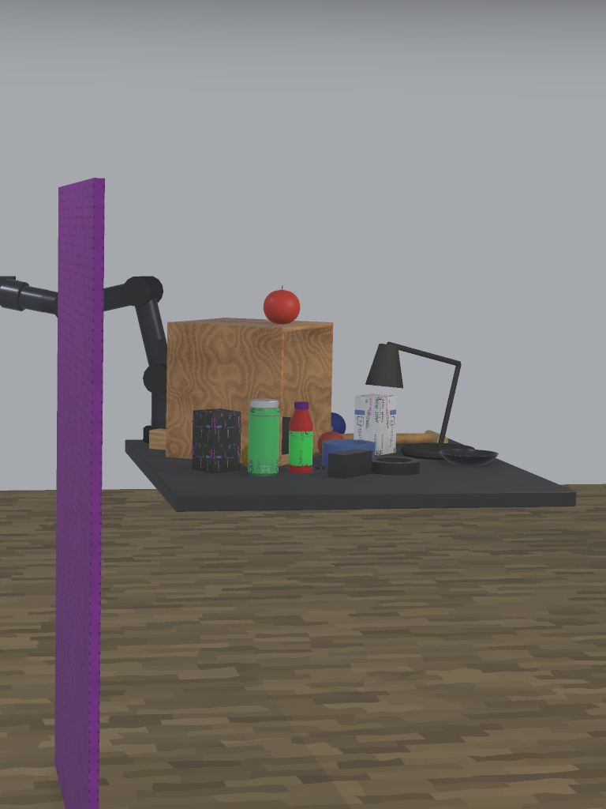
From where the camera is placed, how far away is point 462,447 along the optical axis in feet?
12.719

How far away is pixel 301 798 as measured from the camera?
3876mm

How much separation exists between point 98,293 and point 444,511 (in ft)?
16.156

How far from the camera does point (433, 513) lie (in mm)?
7831

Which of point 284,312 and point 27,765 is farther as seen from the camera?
point 27,765

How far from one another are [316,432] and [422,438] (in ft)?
1.005

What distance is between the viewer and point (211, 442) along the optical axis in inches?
138.33

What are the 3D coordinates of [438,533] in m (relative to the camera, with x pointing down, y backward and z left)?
(0.541, -7.320, -0.568)

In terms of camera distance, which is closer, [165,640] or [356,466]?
[356,466]

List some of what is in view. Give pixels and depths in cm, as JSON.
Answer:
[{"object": "bottle", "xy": [301, 439], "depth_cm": 353.6}, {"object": "jar", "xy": [263, 437], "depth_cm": 347.4}]

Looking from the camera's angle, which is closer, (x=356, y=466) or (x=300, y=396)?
(x=356, y=466)

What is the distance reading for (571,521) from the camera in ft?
25.312

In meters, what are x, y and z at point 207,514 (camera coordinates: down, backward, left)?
(0.485, -7.680, 0.422)

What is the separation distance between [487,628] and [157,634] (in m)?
1.055

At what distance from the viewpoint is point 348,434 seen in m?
4.024

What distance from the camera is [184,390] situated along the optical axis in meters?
3.719

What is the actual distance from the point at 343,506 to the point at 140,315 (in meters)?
0.914

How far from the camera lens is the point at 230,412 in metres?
3.537
